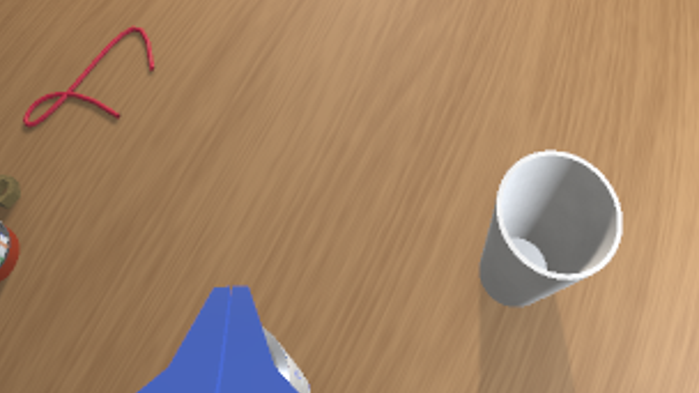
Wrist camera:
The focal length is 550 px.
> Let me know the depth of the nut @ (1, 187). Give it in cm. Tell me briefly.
The camera is 41.4 cm from the nut @ (1, 187).
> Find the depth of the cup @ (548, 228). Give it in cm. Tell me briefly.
Somewhere near 36.1 cm.
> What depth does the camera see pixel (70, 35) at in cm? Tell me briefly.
Maybe 49.5 cm.
